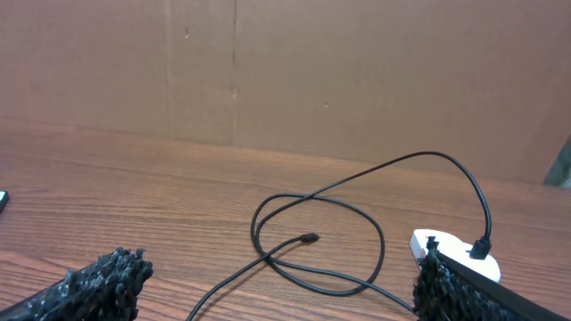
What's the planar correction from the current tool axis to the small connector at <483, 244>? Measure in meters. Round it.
right: 0.20, down: 0.12
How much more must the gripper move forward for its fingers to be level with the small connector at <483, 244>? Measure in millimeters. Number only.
152
